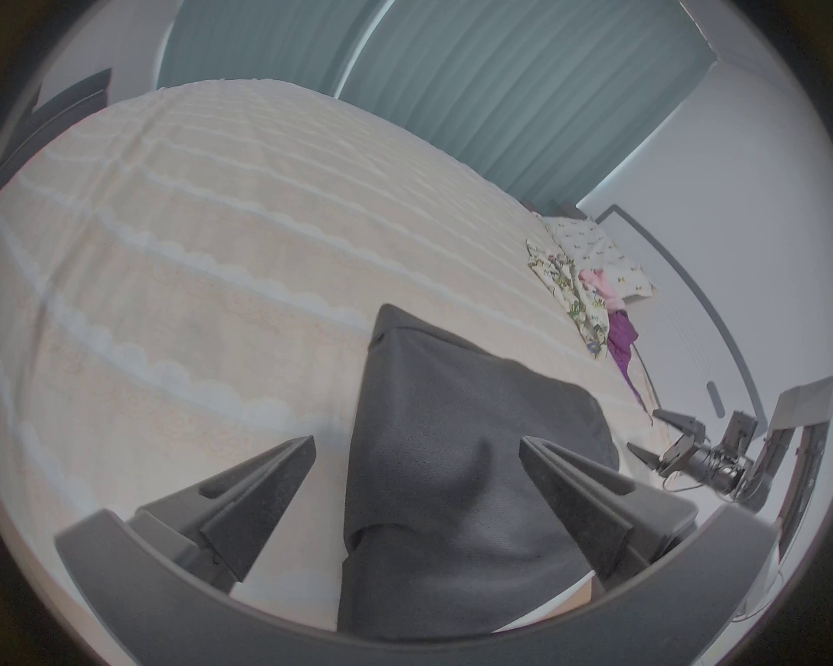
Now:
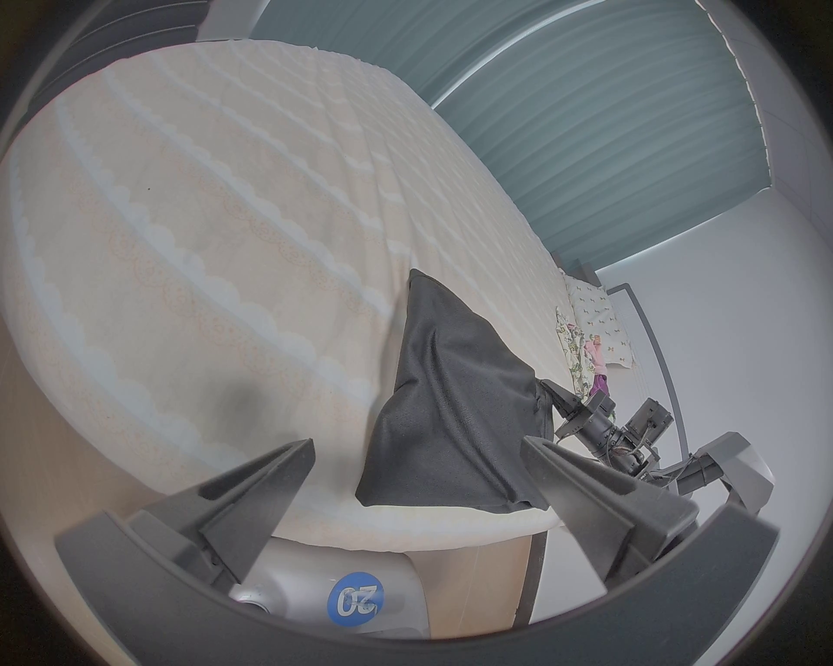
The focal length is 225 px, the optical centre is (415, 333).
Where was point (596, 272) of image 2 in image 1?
[577, 205]
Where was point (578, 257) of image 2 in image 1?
[553, 197]
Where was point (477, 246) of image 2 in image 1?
[304, 169]
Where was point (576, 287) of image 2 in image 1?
[557, 224]
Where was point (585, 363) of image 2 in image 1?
[588, 298]
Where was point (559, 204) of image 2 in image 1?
[508, 145]
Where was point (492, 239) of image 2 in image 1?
[364, 165]
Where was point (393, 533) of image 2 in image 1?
out of view
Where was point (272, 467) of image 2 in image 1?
on the gripper
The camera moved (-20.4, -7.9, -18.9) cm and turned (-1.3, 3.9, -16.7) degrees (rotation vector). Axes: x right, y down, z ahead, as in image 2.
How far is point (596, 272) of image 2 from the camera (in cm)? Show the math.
In image 1: (577, 205)
Lens distortion: too large to triangulate
Depth by eye: about 159.1 cm
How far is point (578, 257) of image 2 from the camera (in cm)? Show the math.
In image 1: (553, 197)
Lens distortion: too large to triangulate
Depth by eye: about 163.2 cm
